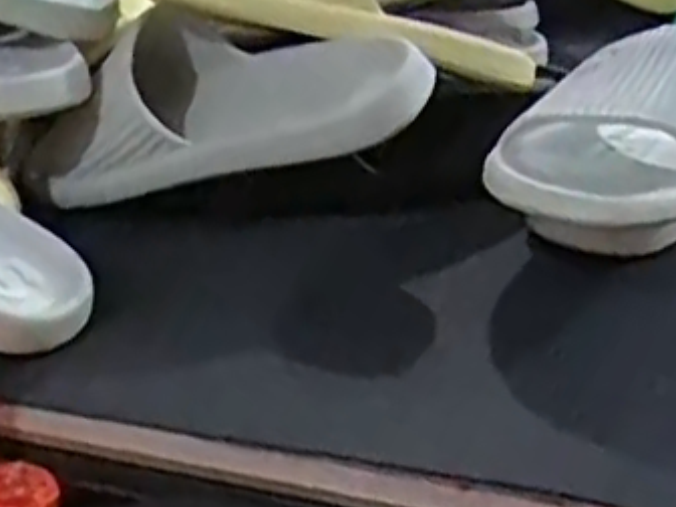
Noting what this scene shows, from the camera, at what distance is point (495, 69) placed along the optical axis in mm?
720

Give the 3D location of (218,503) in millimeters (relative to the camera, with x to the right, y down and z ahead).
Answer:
(-49, 102, 500)

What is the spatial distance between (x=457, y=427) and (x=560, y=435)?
0.049 metres

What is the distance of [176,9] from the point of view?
0.723 metres

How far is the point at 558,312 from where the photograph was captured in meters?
0.592

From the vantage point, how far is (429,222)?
0.694m

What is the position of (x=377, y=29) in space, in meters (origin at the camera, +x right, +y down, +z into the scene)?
(0.023, -0.129, 0.677)

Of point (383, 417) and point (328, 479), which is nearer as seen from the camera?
point (328, 479)

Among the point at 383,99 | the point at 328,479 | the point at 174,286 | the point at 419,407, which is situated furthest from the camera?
the point at 383,99

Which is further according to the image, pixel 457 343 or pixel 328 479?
pixel 457 343

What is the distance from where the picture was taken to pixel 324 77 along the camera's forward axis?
2.271 ft

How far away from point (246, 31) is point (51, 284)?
0.659 ft

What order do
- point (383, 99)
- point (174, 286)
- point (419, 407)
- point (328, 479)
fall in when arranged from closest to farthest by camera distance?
point (328, 479) < point (419, 407) < point (174, 286) < point (383, 99)

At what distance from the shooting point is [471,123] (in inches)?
30.94

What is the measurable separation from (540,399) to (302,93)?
262 mm

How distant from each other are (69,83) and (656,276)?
1.104 feet

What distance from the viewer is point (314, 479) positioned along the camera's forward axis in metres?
0.497

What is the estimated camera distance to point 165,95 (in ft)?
2.514

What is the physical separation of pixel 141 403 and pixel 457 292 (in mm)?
169

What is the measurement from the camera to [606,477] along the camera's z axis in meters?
0.503

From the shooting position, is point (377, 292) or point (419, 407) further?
point (377, 292)

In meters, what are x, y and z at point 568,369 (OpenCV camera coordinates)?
(0.106, 0.053, 0.557)

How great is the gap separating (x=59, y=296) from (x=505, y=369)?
0.732ft
